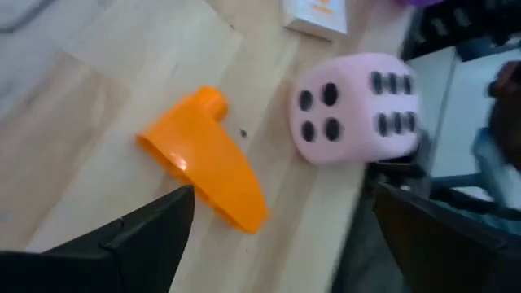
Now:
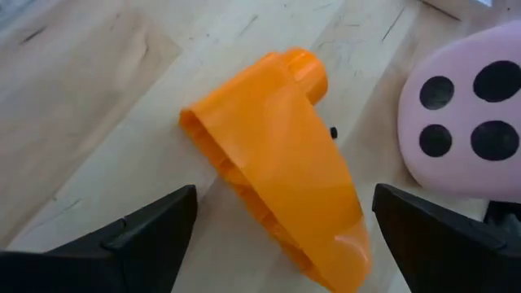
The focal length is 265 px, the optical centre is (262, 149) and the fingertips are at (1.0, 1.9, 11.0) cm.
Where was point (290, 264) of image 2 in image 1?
[223, 220]
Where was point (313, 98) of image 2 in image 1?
[218, 118]
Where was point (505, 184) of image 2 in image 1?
[339, 154]
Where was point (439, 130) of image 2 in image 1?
[309, 124]
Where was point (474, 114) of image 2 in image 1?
[322, 113]
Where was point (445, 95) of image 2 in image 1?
[309, 102]
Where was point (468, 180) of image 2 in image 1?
[325, 154]
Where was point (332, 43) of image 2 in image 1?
[237, 72]
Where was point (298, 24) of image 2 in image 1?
[210, 64]
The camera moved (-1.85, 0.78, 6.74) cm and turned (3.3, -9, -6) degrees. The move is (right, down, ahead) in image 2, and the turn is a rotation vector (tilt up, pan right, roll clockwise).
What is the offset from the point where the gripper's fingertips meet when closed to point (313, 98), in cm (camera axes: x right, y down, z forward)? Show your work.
Match in image 1: (218, 118)
Lens distortion: small
Corrected for the turn = (218, 118) rotated by (-3.3, 9, 6) degrees = (263, 131)
Shift in x = 263 - 313 = -50 px
Pixels from centre = 263 - 262 = 1 px
Depth = (focal length * move right - pixels from centre * move ahead) / shift = (265 * (-1.85) - 1 * 6.74) / (-50) = (-490.25 - 6.74) / (-50) = -496.99 / (-50) = 9.9 cm
Right of the camera = (x - centre x) * depth / focal length = (313 - 262) * 9.9 / 265 = 1.9 cm
Down from the camera = (y - centre y) * depth / focal length = (98 - 149) * 9.9 / 265 = -1.9 cm
From the fingertips = (right, down, depth) - fingertips = (1.9, -1.9, 9.9) - (1.0, 1.9, 11.0) = (0.9, -3.8, -1.1) cm
Is that point where the fingertips would close? no
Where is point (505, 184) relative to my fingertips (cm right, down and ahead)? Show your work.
Match in image 1: (339, 154)
Lens distortion: small
Corrected for the turn = (339, 154) rotated by (-3.3, 9, 6) degrees = (385, 181)
Shift in x = 385 - 505 = -120 px
Pixels from centre = 385 - 262 = 123 px
Depth = (focal length * move right - pixels from centre * move ahead) / shift = (265 * (-1.85) - 123 * 6.74) / (-120) = (-490.25 - 829.02) / (-120) = -1319.27 / (-120) = 11.0 cm
Right of the camera = (x - centre x) * depth / focal length = (505 - 262) * 11.0 / 265 = 10.1 cm
Down from the camera = (y - centre y) * depth / focal length = (184 - 149) * 11.0 / 265 = 1.5 cm
From the fingertips = (right, down, depth) - fingertips = (10.1, 1.5, 11.0) - (1.0, 1.9, 11.0) = (9.1, -0.4, 0.0) cm
Is that point where the fingertips would close? no
